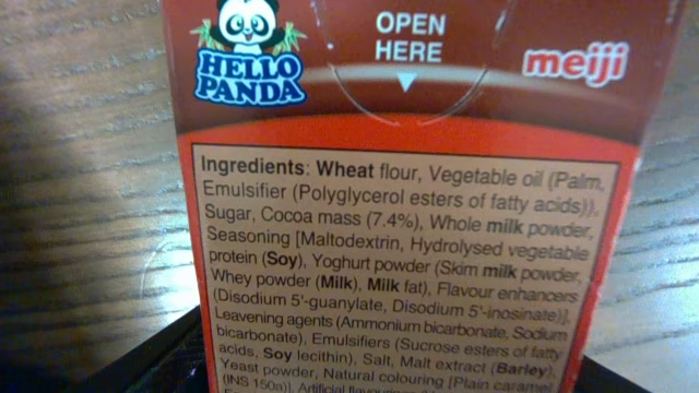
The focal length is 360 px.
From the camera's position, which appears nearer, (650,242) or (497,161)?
(497,161)

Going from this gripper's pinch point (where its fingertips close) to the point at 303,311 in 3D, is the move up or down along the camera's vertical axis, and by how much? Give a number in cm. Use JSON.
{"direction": "up", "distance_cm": 1.6}

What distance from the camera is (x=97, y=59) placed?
83 mm

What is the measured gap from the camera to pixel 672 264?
0.329ft

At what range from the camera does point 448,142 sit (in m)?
0.048

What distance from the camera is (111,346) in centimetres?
11.0

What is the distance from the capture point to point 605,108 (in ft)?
0.150

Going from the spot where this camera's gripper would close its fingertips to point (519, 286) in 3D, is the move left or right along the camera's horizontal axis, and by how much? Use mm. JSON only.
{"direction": "right", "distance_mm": 26}

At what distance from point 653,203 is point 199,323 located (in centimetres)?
11.8

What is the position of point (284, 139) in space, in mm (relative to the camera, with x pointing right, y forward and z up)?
(-9, 50, 8)

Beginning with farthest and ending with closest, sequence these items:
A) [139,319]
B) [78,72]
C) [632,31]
[139,319] → [78,72] → [632,31]

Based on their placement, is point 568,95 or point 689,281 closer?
point 568,95

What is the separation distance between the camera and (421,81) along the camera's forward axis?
4.6cm

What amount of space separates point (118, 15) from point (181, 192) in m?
0.044

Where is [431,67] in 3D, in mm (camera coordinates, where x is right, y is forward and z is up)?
(11, 46, 17)

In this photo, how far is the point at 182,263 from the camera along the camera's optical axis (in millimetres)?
101

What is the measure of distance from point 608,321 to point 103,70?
0.510 feet

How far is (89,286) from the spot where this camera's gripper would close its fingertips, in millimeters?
76

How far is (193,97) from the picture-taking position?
49 millimetres

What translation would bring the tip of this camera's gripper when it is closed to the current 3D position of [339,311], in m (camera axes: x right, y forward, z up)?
(-0.001, -0.039, 0.017)

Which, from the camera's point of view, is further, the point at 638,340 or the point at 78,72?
the point at 638,340

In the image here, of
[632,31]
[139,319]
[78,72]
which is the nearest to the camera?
[632,31]

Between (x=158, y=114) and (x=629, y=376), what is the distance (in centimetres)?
16.1

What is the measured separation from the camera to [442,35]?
0.147 ft

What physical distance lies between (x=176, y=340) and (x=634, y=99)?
0.086m

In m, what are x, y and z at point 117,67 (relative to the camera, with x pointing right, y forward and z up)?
(-0.055, 0.084, 0.031)

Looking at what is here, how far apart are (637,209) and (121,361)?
0.125 metres
